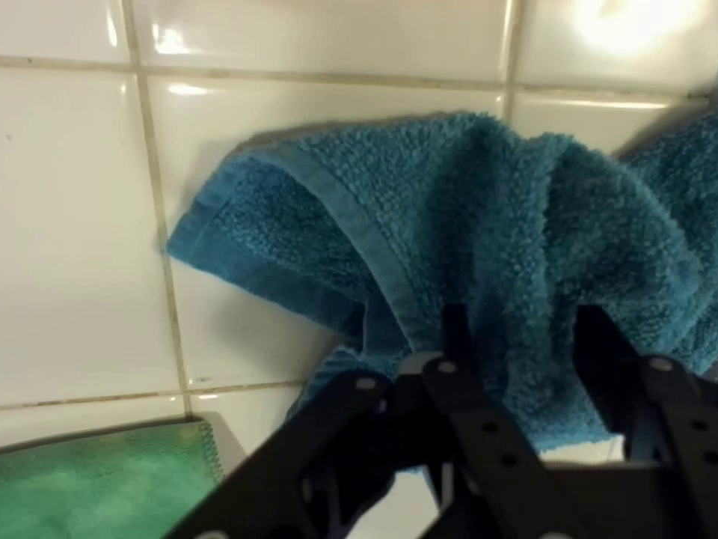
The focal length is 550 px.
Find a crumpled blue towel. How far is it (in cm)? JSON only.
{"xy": [603, 217], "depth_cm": 15.9}
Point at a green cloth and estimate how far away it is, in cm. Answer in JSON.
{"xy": [87, 487], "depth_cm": 19.4}
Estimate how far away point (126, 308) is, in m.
0.179
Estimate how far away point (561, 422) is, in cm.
15.4
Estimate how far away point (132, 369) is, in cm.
18.8
